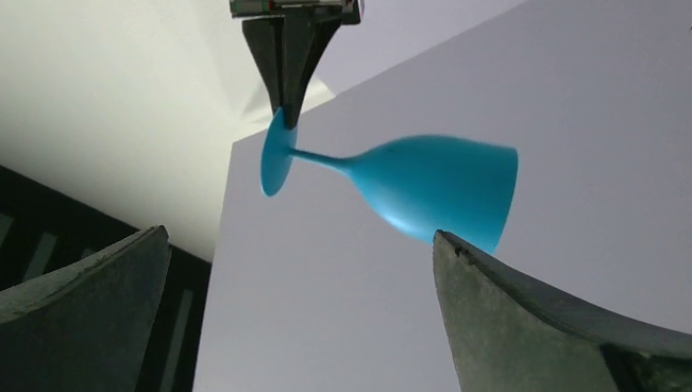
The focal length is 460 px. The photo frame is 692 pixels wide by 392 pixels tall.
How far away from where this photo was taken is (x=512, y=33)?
2.583 feet

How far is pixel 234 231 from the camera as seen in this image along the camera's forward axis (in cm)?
101.3

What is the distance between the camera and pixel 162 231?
0.460 ft

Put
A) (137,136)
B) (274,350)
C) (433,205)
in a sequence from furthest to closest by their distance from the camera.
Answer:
(137,136)
(274,350)
(433,205)

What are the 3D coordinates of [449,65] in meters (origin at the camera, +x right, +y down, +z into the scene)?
(0.188, -0.240, 0.847)

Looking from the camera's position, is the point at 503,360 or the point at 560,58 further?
the point at 560,58

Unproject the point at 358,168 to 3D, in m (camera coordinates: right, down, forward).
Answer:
(0.009, -0.020, 0.335)

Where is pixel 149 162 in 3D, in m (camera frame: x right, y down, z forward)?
(-0.534, -0.092, 1.209)

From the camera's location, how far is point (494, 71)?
781 mm

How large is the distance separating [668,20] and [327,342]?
26.85 inches

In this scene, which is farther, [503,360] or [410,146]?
[410,146]

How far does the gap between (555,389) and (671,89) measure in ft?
2.25

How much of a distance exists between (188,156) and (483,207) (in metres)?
1.02

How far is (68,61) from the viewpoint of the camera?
0.92 m

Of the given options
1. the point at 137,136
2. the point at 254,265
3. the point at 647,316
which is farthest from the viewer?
the point at 137,136

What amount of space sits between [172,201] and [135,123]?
35.0cm

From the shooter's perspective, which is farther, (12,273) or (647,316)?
(12,273)

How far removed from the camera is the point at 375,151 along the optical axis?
33.7 centimetres

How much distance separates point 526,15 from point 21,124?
3.802 ft

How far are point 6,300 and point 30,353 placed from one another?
0.049 feet

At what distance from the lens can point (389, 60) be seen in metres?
0.91

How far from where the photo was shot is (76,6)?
0.81 metres

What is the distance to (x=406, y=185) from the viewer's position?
316 mm
